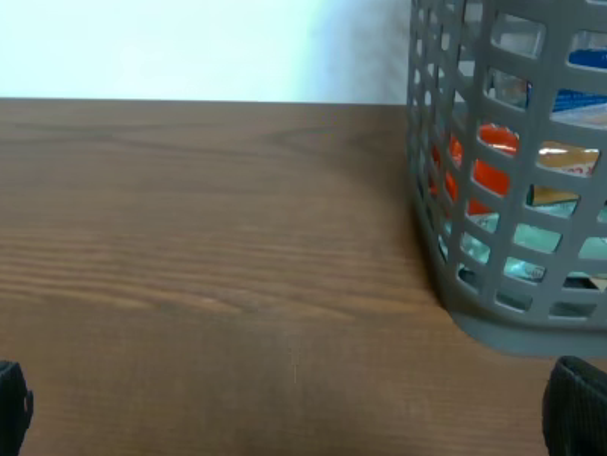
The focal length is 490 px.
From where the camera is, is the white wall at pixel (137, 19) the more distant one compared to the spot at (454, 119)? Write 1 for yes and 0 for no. 1
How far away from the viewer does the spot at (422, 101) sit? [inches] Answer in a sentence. Seen from the camera, the spot at (422, 101) lies at a depth of 13.7 in.
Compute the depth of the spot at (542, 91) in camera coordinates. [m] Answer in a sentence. Measured from the camera, the spot at (542, 91) is 0.204 m away.
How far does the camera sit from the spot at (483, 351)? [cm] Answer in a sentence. The range from the camera to the spot at (483, 351) is 31.7 cm.
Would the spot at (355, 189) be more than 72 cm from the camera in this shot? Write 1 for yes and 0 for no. 0
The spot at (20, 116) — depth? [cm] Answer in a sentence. From the lens, the spot at (20, 116) is about 58.2 cm away.
